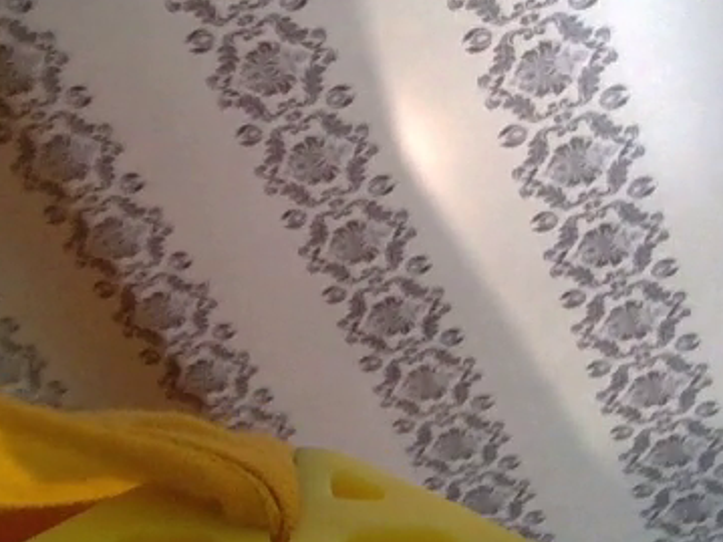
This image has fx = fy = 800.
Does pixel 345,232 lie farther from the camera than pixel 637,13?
Yes
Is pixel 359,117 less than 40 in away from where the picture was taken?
Yes
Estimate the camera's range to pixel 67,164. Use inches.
Roughly 17.7 in
